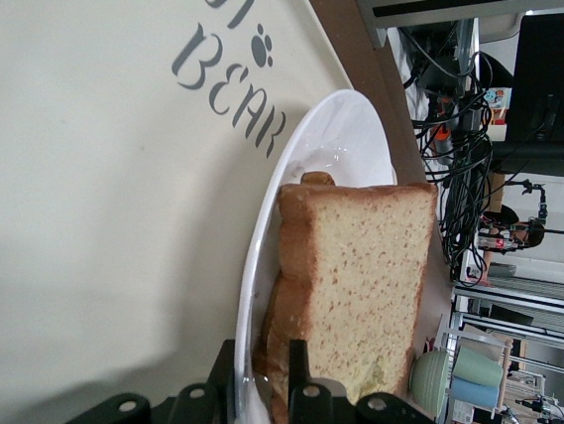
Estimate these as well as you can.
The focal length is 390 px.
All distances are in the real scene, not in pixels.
The distance of the spot at pixel (264, 264) from the spot at pixel (531, 70) is about 84.4 centimeters.
Straight-line distance, the spot at pixel (255, 264) to the spot at pixel (403, 407): 7.1 centimeters.
The distance between the lens and the spot at pixel (531, 70) is 77.2 centimeters.
Of the two, the spot at pixel (479, 136) and the spot at pixel (255, 264), the farther is the spot at pixel (479, 136).
The camera is separated from the spot at pixel (403, 407) by 10.6 centimeters.
The z-distance from the camera to the spot at pixel (158, 270) is 14.8 centimeters.
The spot at pixel (264, 264) lies at roughly 18.6 centimeters from the camera.
